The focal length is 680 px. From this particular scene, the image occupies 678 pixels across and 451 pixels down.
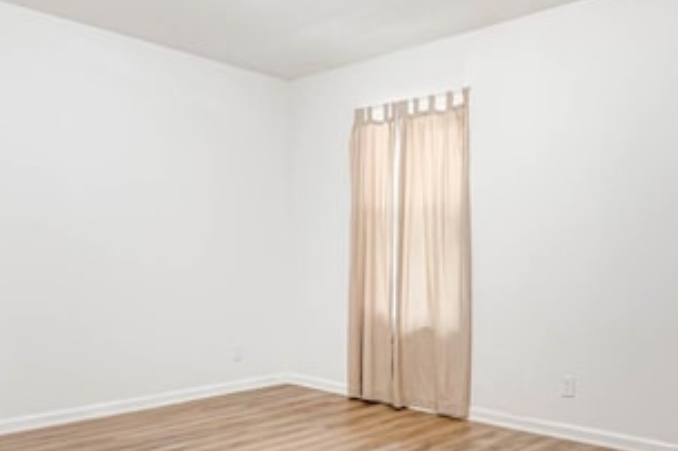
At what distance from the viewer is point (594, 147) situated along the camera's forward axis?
4027 millimetres

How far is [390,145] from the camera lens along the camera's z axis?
16.9ft

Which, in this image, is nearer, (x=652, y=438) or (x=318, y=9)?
(x=652, y=438)

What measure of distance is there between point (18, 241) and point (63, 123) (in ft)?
2.70

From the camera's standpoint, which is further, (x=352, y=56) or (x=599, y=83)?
(x=352, y=56)

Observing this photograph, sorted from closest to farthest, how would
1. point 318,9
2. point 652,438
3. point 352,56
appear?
point 652,438 < point 318,9 < point 352,56

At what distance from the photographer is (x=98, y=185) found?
15.6 ft

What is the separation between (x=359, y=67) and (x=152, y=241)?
2.08 meters

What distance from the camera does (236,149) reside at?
18.3 ft

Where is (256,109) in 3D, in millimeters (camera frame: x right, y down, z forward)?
(-669, -943, 5772)

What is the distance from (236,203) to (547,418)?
2.91 meters

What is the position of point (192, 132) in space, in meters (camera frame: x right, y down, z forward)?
(-1.10, -0.70, 5.31)

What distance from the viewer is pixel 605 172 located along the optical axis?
3.97 meters

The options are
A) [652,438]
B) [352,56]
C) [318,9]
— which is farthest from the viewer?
[352,56]

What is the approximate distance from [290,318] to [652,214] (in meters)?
3.15

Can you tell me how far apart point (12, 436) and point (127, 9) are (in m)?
2.71

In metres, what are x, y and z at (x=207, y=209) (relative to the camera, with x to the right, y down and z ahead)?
(-1.01, -0.11, 5.39)

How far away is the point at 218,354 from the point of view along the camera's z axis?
17.6 feet

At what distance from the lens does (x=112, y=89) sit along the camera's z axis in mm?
4855

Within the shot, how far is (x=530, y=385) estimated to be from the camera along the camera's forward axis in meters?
4.21

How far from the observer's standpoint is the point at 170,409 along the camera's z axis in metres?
4.83

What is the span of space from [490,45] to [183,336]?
3.03 metres

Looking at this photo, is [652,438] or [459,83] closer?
[652,438]
